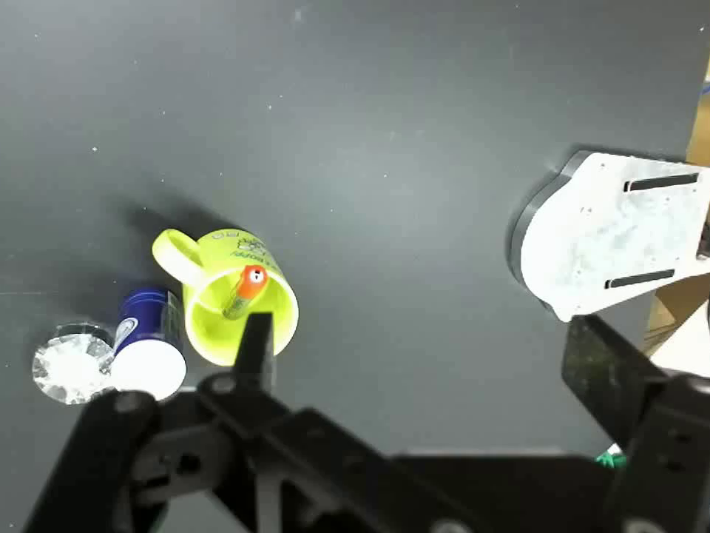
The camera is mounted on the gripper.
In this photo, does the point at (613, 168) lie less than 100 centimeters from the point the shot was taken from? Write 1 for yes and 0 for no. 1
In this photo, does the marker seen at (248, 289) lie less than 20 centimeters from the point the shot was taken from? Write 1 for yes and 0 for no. 0
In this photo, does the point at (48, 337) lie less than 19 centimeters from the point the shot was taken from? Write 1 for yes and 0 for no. 0
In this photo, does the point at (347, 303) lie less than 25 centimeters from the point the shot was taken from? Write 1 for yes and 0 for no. 0
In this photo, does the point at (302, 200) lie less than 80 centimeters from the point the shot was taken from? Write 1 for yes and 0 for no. 1
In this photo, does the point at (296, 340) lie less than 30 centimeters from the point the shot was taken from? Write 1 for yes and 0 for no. 0
